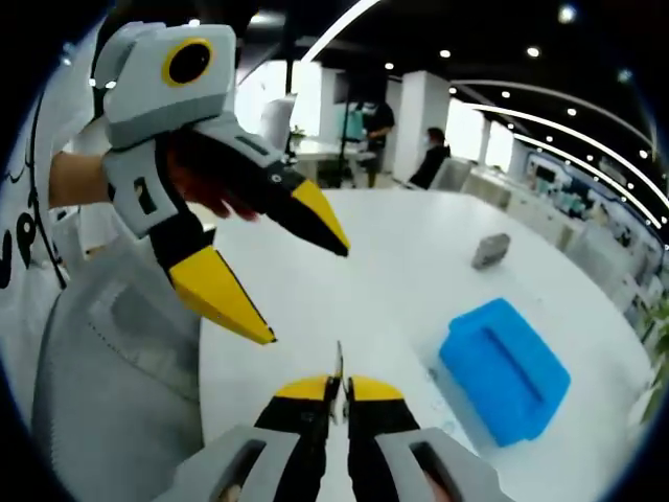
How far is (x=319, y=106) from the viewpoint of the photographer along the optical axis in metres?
3.533

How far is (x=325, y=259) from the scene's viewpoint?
1.274 ft

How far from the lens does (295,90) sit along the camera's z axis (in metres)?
3.186

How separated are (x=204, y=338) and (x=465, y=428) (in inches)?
12.46

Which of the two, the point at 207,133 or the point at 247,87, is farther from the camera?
the point at 247,87

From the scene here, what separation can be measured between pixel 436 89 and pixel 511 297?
14.220 ft

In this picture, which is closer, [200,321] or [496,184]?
[200,321]

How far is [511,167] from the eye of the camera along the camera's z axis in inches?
146.21

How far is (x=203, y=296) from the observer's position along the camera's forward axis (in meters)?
0.069

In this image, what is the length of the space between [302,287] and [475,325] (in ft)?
0.822

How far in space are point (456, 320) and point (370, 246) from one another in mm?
254

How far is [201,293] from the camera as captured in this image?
0.226 feet

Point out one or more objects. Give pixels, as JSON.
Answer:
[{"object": "thin metal tweezers", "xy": [338, 364]}]

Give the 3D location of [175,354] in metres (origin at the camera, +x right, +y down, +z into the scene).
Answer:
(-0.193, 0.102, 0.196)

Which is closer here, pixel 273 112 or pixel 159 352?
pixel 159 352

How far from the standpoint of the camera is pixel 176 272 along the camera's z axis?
66 millimetres

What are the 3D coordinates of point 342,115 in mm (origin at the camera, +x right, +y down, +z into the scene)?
(40, -1319, 1597)

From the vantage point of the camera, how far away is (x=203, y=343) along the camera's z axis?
0.223m
